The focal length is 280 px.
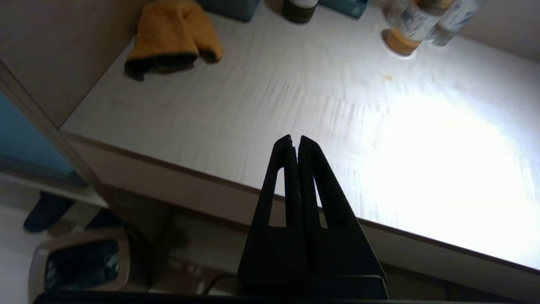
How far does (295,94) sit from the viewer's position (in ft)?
1.467

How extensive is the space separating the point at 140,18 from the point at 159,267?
0.826 metres

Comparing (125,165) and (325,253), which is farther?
(125,165)

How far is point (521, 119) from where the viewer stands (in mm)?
540

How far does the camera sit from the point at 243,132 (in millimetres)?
392

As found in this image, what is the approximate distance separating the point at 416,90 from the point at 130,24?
0.509 metres

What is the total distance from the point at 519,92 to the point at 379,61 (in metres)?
0.327

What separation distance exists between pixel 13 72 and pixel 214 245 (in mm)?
857

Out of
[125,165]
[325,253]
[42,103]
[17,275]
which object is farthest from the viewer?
[17,275]

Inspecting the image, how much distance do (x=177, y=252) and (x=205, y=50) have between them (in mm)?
784

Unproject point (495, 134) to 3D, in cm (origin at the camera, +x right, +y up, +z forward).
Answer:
(41.4, 4.1, 50.3)

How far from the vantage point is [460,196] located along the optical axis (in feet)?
1.363

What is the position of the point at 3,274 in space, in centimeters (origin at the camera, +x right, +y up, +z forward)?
(-87.1, -38.4, 88.3)

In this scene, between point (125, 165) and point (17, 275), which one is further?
point (17, 275)

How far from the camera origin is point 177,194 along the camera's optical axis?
0.436 meters

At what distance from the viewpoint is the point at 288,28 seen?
20.76 inches

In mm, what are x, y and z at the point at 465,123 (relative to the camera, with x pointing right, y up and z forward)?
(357, 61, 501)

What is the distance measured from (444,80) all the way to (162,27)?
1.746 ft

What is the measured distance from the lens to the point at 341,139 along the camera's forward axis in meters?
0.421

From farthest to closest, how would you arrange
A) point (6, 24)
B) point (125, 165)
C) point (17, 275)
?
1. point (17, 275)
2. point (125, 165)
3. point (6, 24)

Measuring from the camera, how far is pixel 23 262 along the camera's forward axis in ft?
2.981

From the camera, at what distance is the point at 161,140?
36.1 centimetres

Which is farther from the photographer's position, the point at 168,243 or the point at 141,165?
the point at 168,243
